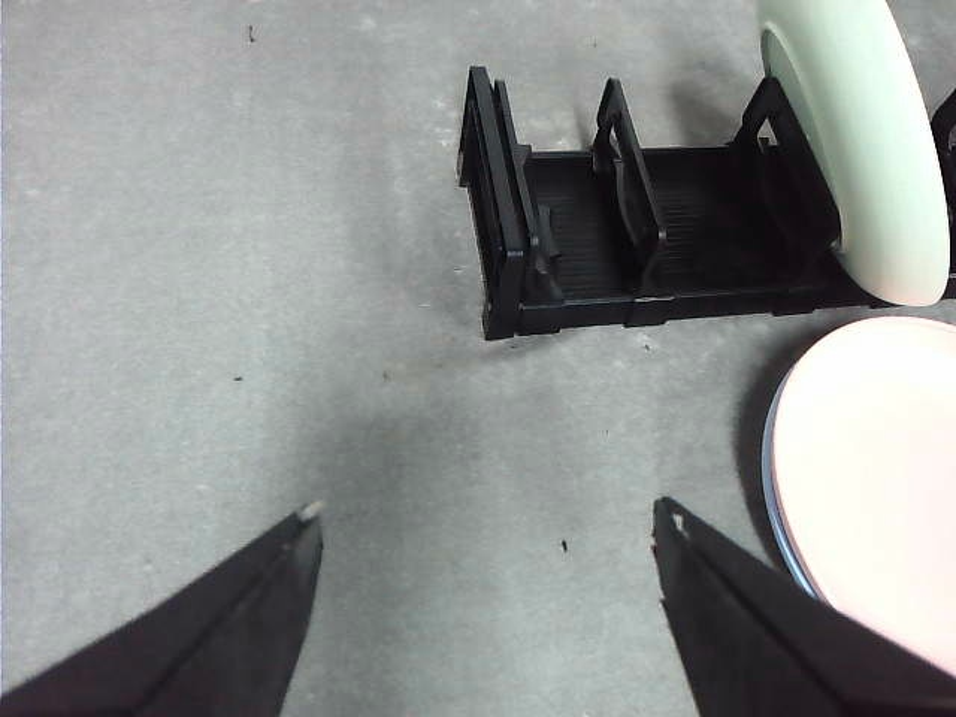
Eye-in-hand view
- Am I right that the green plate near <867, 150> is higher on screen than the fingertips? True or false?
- true
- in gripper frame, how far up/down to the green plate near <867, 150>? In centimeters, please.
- up: 5.4 centimeters
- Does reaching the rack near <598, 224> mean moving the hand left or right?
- right
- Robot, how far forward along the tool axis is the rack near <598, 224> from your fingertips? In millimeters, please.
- around 304 millimeters
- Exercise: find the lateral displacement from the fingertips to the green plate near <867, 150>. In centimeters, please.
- right: 15.1 centimeters
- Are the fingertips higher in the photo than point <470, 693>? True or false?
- true
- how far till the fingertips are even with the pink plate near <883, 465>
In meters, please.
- around 0.211 meters
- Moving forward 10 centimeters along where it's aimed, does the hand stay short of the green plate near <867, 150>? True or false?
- true
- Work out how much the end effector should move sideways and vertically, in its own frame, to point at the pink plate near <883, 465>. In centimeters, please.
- right: 20.6 centimeters, down: 10.6 centimeters
